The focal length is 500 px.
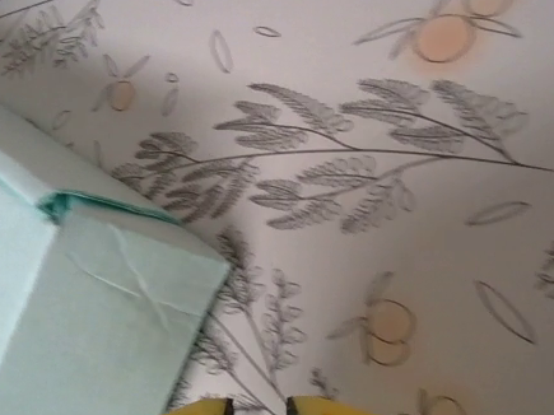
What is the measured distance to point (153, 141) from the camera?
0.455 ft

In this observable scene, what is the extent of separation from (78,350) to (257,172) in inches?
2.25

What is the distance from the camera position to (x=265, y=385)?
4.46 inches

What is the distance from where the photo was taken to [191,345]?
122mm

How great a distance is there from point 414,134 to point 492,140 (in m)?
0.01

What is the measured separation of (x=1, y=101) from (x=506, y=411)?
0.18 m

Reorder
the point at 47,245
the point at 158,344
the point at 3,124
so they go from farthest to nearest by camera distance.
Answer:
the point at 3,124, the point at 158,344, the point at 47,245

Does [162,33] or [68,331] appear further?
[162,33]

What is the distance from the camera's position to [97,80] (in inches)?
5.98

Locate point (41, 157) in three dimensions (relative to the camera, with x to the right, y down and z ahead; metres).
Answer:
(-0.057, -0.012, 0.117)

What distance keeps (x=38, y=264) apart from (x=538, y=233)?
9.3 centimetres

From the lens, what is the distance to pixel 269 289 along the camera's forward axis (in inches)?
4.59

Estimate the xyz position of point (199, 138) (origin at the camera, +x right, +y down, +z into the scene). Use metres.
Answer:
(-0.021, -0.018, 0.132)

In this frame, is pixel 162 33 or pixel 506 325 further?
pixel 162 33

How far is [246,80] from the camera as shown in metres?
0.13

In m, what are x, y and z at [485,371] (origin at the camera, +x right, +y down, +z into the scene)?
(0.040, 0.031, 0.094)

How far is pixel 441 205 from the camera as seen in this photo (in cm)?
10.2

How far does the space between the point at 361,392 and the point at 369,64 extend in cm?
7.2

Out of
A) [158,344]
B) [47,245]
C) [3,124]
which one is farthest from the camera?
[3,124]

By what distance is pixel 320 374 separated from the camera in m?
0.11

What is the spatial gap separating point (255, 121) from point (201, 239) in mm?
33

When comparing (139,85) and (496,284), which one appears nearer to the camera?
(496,284)

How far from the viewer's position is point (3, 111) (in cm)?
15.8
